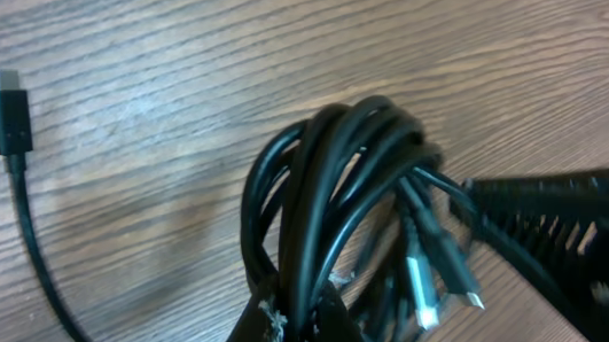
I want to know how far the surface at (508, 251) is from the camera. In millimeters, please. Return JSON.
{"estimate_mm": 159}
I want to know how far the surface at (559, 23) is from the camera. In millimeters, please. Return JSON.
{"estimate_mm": 391}
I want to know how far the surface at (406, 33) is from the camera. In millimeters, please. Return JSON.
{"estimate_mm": 303}
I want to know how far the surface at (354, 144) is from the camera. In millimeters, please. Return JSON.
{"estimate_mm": 98}
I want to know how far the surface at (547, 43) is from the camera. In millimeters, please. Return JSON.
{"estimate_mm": 381}
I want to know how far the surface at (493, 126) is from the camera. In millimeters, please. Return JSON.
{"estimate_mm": 343}
